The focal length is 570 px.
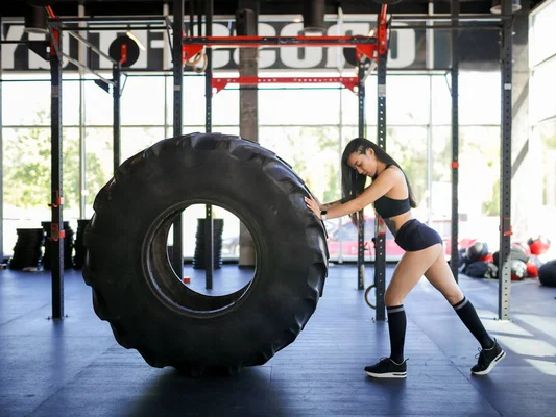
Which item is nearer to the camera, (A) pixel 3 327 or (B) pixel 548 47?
(A) pixel 3 327

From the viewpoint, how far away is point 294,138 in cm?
1064

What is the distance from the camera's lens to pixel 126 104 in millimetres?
10678

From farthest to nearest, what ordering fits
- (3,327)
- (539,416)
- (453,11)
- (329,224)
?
(329,224)
(453,11)
(3,327)
(539,416)

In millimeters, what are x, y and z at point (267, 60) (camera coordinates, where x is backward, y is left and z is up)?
(-10481, 191, 2718)

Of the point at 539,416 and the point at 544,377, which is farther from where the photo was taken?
the point at 544,377

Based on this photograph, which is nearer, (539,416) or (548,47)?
(539,416)

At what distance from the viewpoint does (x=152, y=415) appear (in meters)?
2.87

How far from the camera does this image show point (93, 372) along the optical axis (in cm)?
362

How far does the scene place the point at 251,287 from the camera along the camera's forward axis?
10.2ft

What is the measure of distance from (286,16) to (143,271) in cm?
821

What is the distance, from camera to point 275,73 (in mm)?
10564

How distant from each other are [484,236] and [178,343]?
28.5 feet

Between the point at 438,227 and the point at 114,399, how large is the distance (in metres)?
8.70

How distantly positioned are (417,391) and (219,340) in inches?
45.8

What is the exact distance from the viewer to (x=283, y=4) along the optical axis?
10336 millimetres

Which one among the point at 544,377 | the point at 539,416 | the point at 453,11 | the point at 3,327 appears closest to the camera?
the point at 539,416

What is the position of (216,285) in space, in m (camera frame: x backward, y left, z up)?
(-7.83, 0.85, -1.05)

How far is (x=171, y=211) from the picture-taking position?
316cm

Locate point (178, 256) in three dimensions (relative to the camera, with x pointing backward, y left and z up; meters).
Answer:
(-5.73, 0.99, -0.49)

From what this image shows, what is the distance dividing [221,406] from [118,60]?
5708 mm

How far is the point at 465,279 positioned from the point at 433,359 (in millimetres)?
4582

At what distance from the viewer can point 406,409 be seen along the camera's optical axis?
294 cm
